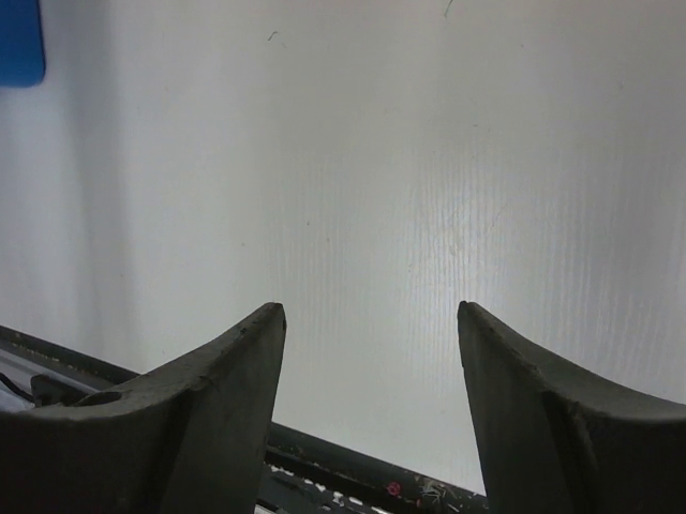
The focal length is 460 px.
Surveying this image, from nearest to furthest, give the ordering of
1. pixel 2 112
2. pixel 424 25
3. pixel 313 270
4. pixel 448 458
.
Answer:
pixel 424 25
pixel 448 458
pixel 313 270
pixel 2 112

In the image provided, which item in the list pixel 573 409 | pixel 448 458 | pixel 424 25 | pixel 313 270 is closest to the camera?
pixel 573 409

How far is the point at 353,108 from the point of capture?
0.309 m

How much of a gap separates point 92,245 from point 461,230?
0.411 metres

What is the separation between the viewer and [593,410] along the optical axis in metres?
0.062

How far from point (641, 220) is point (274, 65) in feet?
0.855

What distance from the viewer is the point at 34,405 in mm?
634

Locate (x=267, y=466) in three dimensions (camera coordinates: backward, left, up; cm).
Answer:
(-40.9, 6.5, -18.4)

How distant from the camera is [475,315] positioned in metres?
0.128

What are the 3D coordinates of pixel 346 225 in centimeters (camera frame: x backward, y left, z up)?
(-32.5, -0.3, 2.2)

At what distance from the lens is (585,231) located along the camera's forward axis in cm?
24.0

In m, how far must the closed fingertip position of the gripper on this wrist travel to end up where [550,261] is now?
0.150

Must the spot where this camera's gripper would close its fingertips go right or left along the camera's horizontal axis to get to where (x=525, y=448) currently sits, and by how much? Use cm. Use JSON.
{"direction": "right", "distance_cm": 2.5}

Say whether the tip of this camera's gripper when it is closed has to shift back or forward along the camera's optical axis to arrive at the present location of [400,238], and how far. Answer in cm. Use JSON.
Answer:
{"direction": "forward", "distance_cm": 15.4}

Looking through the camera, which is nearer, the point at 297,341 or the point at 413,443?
the point at 413,443

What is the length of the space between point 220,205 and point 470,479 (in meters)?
0.282

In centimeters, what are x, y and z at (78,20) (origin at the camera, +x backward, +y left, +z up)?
(-46.4, 25.5, 22.9)

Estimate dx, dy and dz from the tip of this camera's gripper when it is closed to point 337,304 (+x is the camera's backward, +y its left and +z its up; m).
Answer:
(-0.191, 0.012, -0.018)

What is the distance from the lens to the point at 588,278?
24.2 centimetres

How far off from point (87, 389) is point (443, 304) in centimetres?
46.7

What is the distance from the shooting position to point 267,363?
12.8 centimetres

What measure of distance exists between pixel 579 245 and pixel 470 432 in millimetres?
139

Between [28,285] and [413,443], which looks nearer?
[413,443]

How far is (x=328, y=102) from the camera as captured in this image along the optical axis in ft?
1.046

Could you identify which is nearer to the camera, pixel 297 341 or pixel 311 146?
pixel 311 146

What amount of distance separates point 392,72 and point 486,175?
0.089 meters

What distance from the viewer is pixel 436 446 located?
12.27 inches
